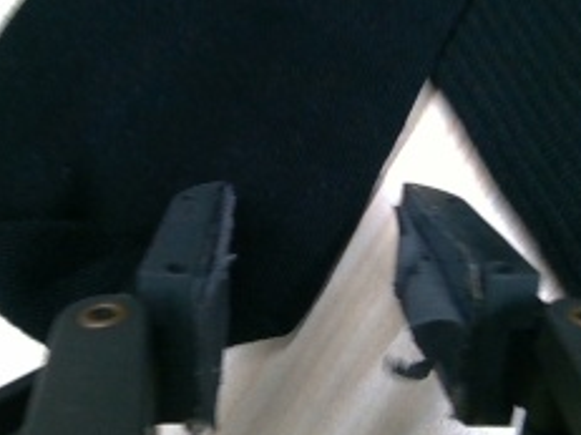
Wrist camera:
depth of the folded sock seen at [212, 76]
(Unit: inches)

The camera sees the folded sock seen at [212, 76] at a depth of 4.5 in.

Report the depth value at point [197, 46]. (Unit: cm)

In this image, the depth of point [197, 46] is roughly 12.0 cm.

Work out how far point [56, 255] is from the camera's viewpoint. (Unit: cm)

The camera is separated from point [56, 255] by 9.7 cm.

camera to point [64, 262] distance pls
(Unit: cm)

The camera sees point [64, 262] at a depth of 9.7 cm.

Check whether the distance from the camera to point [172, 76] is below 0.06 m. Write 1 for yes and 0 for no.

0

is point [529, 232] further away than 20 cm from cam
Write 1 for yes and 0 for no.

0

